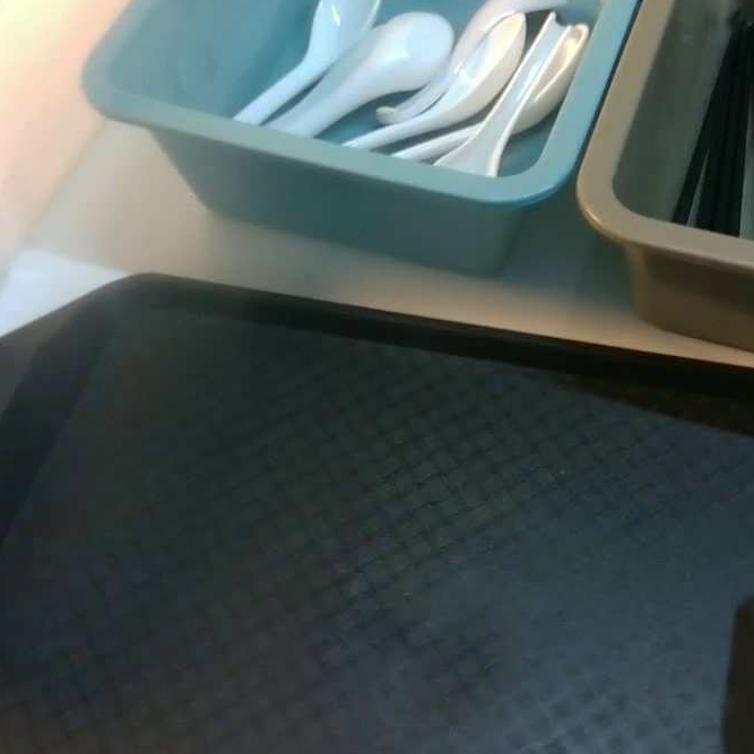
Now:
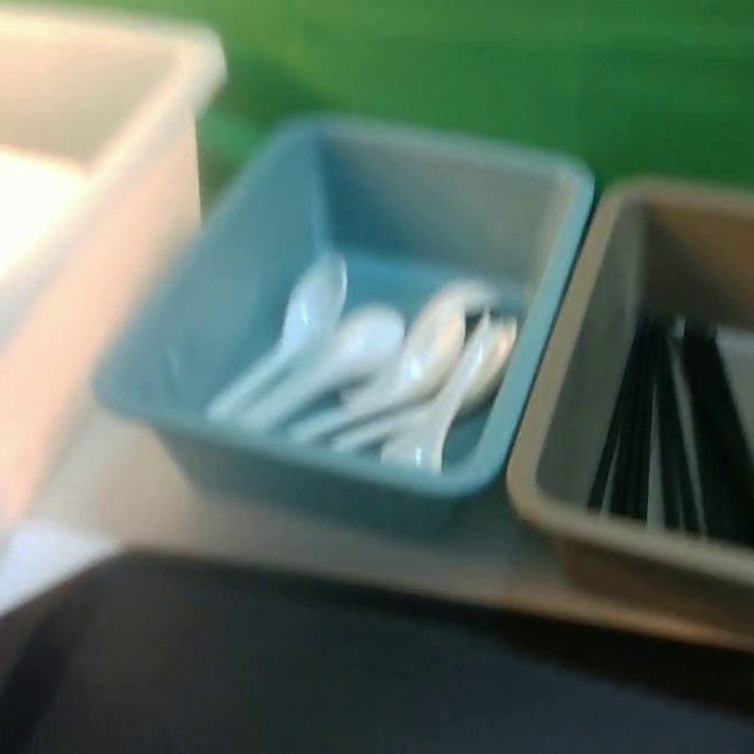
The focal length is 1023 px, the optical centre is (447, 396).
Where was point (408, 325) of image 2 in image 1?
[457, 32]
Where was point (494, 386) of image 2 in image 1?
[558, 96]
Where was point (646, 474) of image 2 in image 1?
[739, 191]
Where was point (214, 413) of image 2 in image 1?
[228, 120]
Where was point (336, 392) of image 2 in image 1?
[371, 108]
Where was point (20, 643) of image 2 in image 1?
[19, 371]
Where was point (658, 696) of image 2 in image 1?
[745, 439]
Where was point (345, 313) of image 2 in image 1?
[381, 19]
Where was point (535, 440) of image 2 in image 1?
[609, 140]
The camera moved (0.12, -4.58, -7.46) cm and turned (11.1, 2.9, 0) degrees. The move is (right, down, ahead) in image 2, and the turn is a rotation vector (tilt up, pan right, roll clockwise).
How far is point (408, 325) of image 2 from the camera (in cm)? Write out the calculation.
Same point in image 1: (457, 32)
Lens distortion: small
With the camera's turn undone = (457, 32) rotated by (-11.1, -2.9, 0) degrees = (406, 243)
Shift in y = 243 - 325 = -82 px
Pixels from centre = 243 - 396 = -153 px
Depth = (focal length * move down - pixels from centre * move ahead) / shift = (1023 * (-4.58) - (-153) * (-7.46)) / (-82) = (-4685.34 - 1141.38) / (-82) = -5826.72 / (-82) = 71.1 cm
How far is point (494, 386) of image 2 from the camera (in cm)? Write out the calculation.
Same point in image 1: (558, 96)
Lens distortion: small
With the camera's turn undone = (558, 96) rotated by (-11.1, -2.9, 0) degrees = (503, 303)
Shift in y = 303 - 386 = -83 px
Pixels from centre = 303 - 396 = -93 px
Depth = (focal length * move down - pixels from centre * move ahead) / shift = (1023 * (-4.58) - (-93) * (-7.46)) / (-83) = (-4685.34 - 693.78) / (-83) = -5379.12 / (-83) = 64.8 cm
